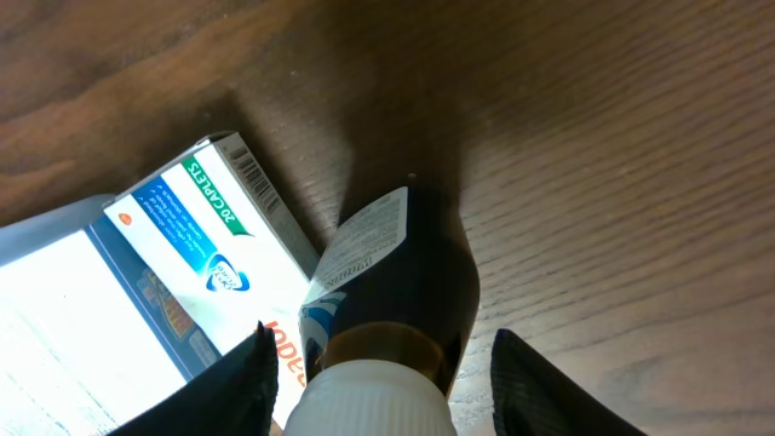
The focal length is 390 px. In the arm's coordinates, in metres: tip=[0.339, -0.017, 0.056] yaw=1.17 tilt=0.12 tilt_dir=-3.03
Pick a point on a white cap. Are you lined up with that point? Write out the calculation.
White cap: at (369, 397)
Spot straight below the gripper: (394, 248)
Offset right in the picture ≈ 0.000 m
Offset up in the picture ≈ 0.017 m (measured in the arm's xy plane; from this camera angle, the point appears below the landing spot)
Picture right, in the arm's axes = (cos(yaw), sin(yaw)) = (cos(1.17), sin(1.17)) = (0.390, 0.921)
Picture up, in the arm's axes = (-sin(yaw), cos(yaw)) = (-0.921, 0.390)
Move = offset right * picture right + offset up * picture up = 0.000 * (0.390, 0.921) + 0.017 * (-0.921, 0.390) = (-0.016, 0.007) m
Target = tip + move = (0.339, -0.017) + (-0.016, 0.007) = (0.323, -0.010) m
Length of the move = sqrt((-0.016)^2 + 0.007^2) = 0.017 m
Lined up (within 0.02 m)? 0.017 < 0.02, so yes
